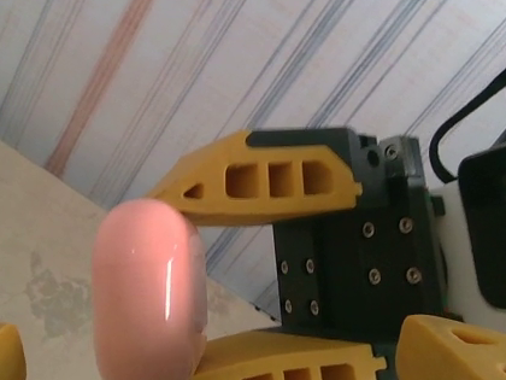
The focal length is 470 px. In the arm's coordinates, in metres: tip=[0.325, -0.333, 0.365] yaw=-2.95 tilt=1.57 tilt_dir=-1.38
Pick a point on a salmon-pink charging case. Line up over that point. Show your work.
Salmon-pink charging case: pixel (149, 278)
Spot straight below the gripper: (190, 373)
Offset right in the image ≈ -0.016 m
Offset up in the image ≈ 0.006 m
Image right, in the arm's axes = (cos(yaw), sin(yaw)) = (cos(-2.95), sin(-2.95)) = (-0.982, -0.190)
Image up, in the arm's axes = (-sin(yaw), cos(yaw)) = (0.190, -0.982)
Move = offset right * image right + offset up * image up = -0.016 * (-0.982, -0.190) + 0.006 * (0.190, -0.982) = (0.017, -0.003) m
Goal = tip + move = (0.325, -0.333) + (0.017, -0.003) = (0.342, -0.336) m
Length of the move = sqrt(0.017^2 + (-0.003)^2) = 0.017 m
Lined up before the move (within 0.02 m)? 0.017 < 0.02, so yes
